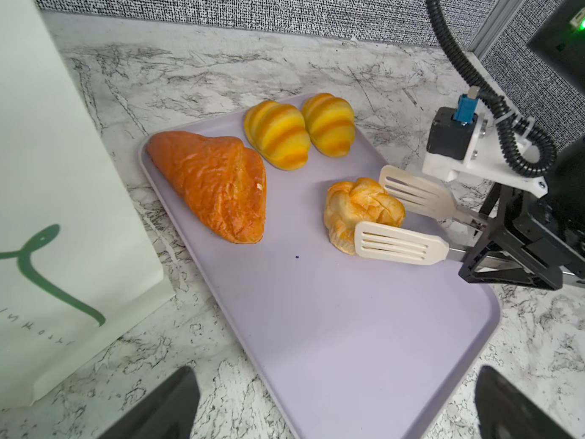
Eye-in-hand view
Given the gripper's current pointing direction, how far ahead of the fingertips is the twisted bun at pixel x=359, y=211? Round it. 21 centimetres.
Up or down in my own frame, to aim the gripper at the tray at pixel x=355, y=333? Down.
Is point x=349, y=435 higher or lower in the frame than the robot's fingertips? Lower.
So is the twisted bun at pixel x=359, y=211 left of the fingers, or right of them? Right.
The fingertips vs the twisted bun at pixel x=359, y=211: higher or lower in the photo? Lower.
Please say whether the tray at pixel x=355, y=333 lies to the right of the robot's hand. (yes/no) Yes.
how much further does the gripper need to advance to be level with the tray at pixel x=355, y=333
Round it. 14 centimetres.
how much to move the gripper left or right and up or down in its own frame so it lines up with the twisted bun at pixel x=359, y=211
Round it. Right: 3 centimetres, down: 4 centimetres.
